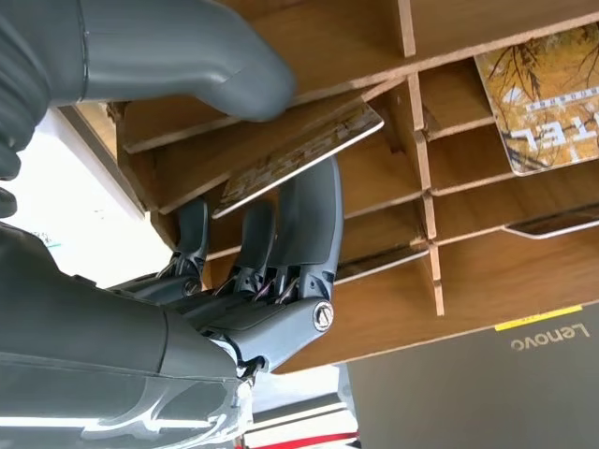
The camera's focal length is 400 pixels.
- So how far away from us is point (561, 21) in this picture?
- 113 millimeters
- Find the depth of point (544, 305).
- 193 millimeters
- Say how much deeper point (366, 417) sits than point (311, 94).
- 236 millimeters
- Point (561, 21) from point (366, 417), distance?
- 331 millimeters
